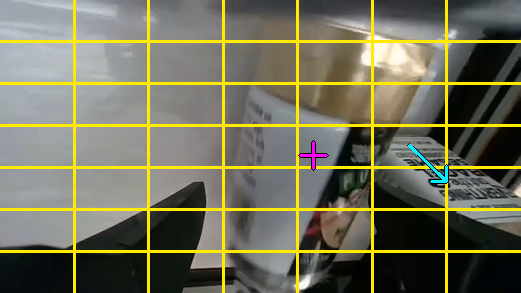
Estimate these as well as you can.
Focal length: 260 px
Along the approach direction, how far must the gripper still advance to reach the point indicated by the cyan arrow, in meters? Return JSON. {"result_m": 0.008}
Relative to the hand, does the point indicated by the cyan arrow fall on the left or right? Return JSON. {"result": "right"}
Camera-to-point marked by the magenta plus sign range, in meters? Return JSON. {"result_m": 0.088}
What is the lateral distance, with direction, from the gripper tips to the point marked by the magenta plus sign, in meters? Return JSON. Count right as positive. {"right_m": 0.006}
